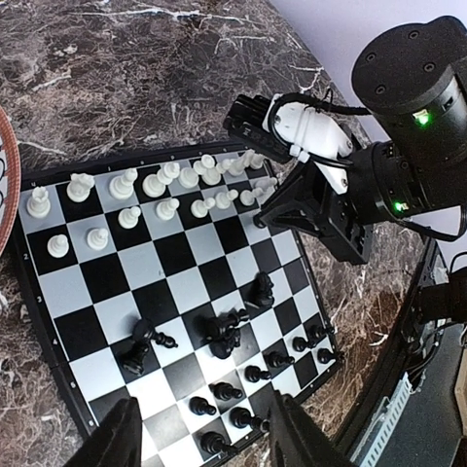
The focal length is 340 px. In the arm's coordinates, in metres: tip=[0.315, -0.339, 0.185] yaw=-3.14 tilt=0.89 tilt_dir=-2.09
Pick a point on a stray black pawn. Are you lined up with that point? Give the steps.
Stray black pawn: at (255, 374)
Going straight down, the gripper lands at: (93, 370)
Error right in the picture ≈ 0.139 m
Error up in the picture ≈ -0.008 m
Picture right, in the arm's axes = (cos(yaw), sin(yaw)) = (cos(-3.14), sin(-3.14)) = (-1.000, -0.002)
Picture up, in the arm's axes = (-sin(yaw), cos(yaw)) = (0.002, -1.000)
Move = error right × picture right + error up × picture up = 0.139 × (-1.000, -0.002) + (-0.008) × (0.002, -1.000) = (-0.139, 0.008) m
New position = tip + move = (0.315, -0.339) + (-0.139, 0.008) = (0.176, -0.331) m
Distance to move = √((-0.139)² + 0.008²) = 0.139 m
Lined up (within 0.02 m)? 0.139 ≥ 0.02, so no
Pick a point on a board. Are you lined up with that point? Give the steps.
Board: at (177, 272)
Going straight down, the gripper lands at: (93, 370)
Error right in the picture ≈ 0.066 m
Error up in the picture ≈ 0.079 m
Picture right, in the arm's axes = (cos(yaw), sin(yaw)) = (cos(-3.14), sin(-3.14)) = (-1.000, -0.002)
Picture up, in the arm's axes = (-sin(yaw), cos(yaw)) = (0.002, -1.000)
Move = error right × picture right + error up × picture up = 0.066 × (-1.000, -0.002) + 0.079 × (0.002, -1.000) = (-0.066, -0.079) m
New position = tip + move = (0.315, -0.339) + (-0.066, -0.079) = (0.249, -0.418) m
Distance to move = √((-0.066)² + (-0.079)²) = 0.103 m
Lined up (within 0.02 m)? 0.103 ≥ 0.02, so no
